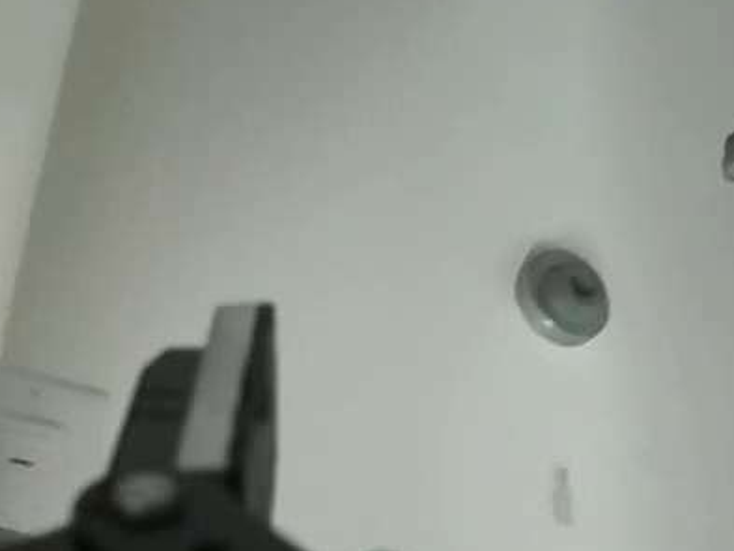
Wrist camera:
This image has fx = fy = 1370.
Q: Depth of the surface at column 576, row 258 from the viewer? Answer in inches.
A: 28.3 inches
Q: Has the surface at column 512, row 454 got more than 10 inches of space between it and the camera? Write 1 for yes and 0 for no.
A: 1
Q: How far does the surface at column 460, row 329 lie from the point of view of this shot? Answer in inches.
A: 26.7 inches
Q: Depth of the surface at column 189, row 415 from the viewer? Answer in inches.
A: 5.2 inches
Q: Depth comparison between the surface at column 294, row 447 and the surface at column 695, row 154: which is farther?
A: The surface at column 695, row 154
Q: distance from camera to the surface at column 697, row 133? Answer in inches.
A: 32.7 inches
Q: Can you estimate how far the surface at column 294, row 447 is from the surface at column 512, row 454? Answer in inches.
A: 4.5 inches
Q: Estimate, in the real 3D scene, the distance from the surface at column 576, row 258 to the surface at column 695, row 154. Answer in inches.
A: 5.8 inches
